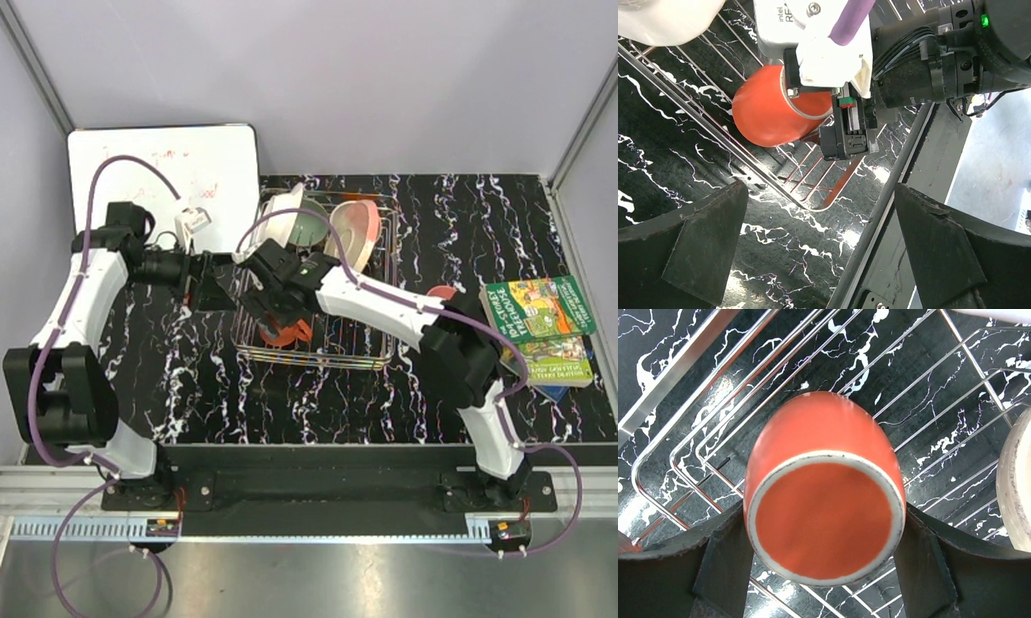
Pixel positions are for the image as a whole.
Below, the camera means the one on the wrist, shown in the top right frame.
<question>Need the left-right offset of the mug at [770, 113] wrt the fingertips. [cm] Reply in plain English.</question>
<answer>The left-right offset of the mug at [770, 113] with respect to the end effector is 5 cm left.</answer>
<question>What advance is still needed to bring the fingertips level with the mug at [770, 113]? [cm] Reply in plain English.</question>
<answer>In the gripper's forward direction, the gap from the tips to the mug at [770, 113] measures 10 cm.</answer>
